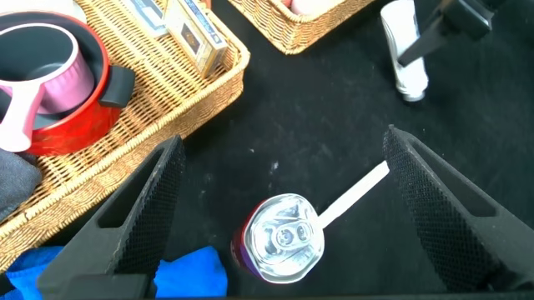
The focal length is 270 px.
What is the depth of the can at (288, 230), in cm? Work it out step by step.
True size ≈ 5.7 cm
Endpoints: (254, 274), (310, 204)
Apparent size = √((310 − 254)² + (274 − 204)²) = 90 px
Distance = focal length × true size / apparent size = 270 × 5.7 / 90 = 17.1 cm
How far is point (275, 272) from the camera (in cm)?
16.4
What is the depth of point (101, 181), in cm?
26.8
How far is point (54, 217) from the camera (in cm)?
25.4
